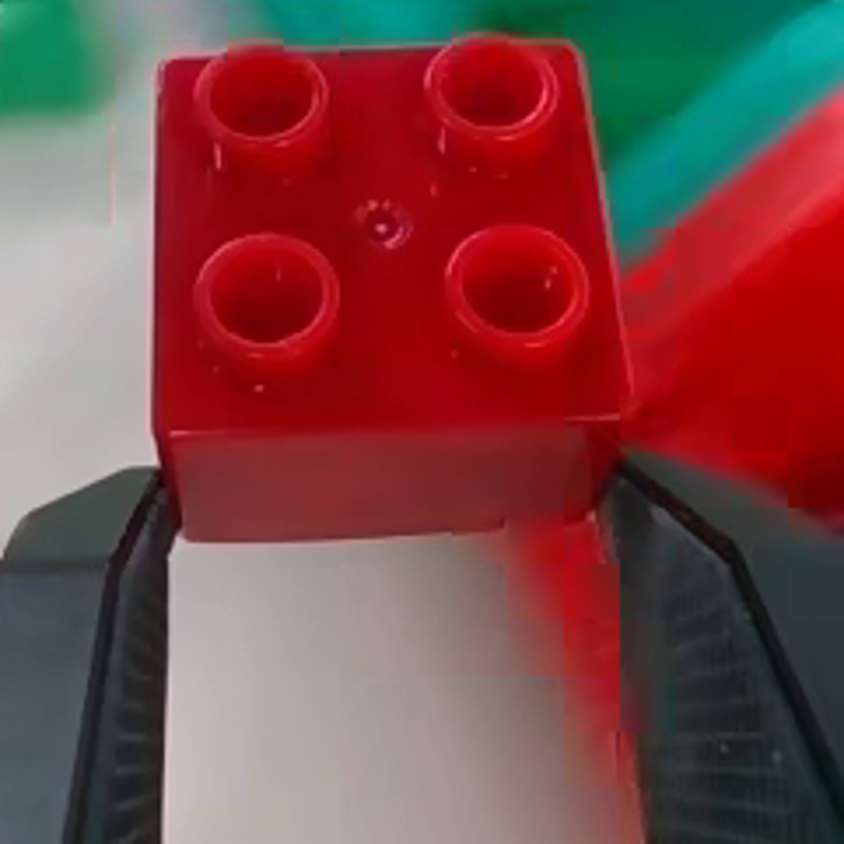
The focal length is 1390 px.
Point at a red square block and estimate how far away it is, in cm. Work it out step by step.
Position in the image: (386, 281)
Opposite edges: (376, 51), (396, 534)
Size in pixels = sqrt((396 - 376)**2 + (534 - 51)**2) = 483 px
Real size ~ 3.6 cm
Distance from the camera = focal length * real size / size in pixels = 1390 * 3.6 / 483 = 10.4 cm
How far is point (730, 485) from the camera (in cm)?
9.0
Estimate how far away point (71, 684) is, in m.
0.070
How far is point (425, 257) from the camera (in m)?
0.097
